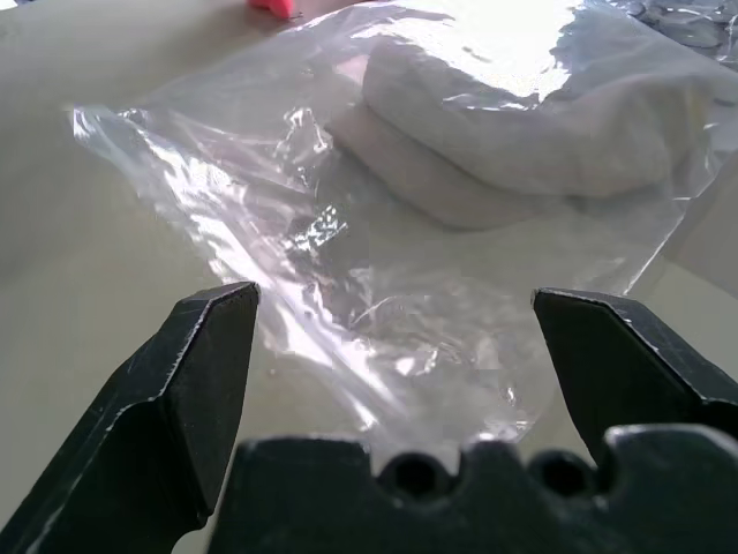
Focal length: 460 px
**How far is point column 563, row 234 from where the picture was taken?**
0.202 meters

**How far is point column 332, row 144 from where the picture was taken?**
0.249 meters

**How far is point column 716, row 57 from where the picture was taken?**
0.296 meters

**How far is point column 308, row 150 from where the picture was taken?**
0.248 meters

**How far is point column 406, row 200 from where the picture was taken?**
0.220 meters

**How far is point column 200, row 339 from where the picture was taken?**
0.068 meters

